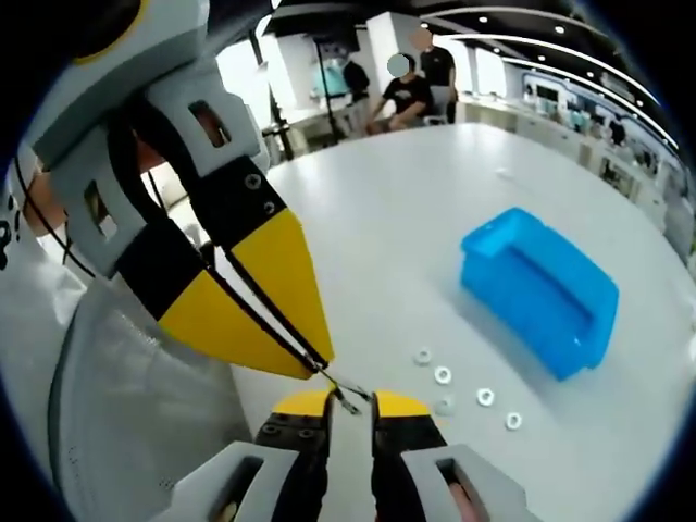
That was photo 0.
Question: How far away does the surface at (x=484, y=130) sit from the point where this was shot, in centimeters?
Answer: Around 67.5 cm.

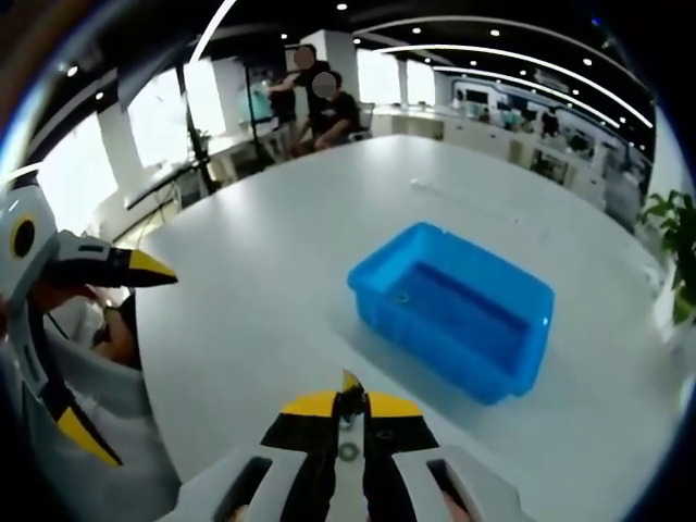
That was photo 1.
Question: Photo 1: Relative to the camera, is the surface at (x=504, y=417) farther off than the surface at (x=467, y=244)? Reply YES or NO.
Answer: NO.

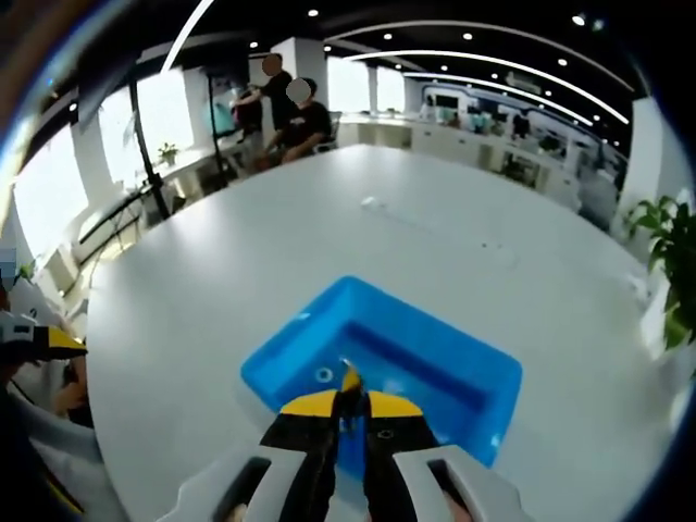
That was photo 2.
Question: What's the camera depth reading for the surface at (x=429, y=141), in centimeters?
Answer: Around 197.6 cm.

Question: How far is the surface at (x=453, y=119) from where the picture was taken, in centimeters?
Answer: Around 338.3 cm.

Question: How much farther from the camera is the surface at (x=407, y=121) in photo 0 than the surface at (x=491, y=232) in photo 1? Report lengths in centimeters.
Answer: 118.1 cm.

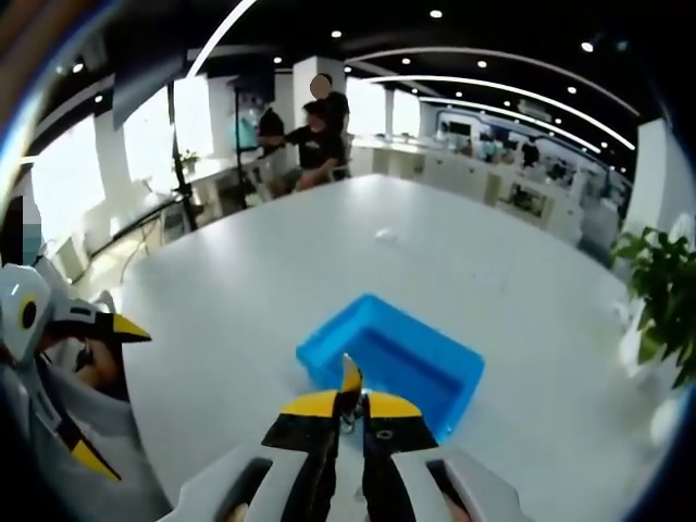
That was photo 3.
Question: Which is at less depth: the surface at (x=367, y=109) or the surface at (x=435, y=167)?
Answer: The surface at (x=435, y=167).

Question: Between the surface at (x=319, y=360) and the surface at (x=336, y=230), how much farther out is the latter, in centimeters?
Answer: Around 29.9 cm.

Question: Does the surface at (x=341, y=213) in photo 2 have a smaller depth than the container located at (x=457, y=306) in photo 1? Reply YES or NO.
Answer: NO.

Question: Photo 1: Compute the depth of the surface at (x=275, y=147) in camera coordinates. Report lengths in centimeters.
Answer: Around 183.0 cm.

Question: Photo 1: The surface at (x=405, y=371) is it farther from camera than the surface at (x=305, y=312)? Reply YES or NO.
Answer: NO.

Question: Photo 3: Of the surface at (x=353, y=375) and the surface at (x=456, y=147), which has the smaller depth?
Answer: The surface at (x=353, y=375).

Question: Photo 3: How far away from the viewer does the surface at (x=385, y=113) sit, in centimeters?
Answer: Around 419.0 cm.

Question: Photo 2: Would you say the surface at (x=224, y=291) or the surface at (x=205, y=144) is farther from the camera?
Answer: The surface at (x=205, y=144).

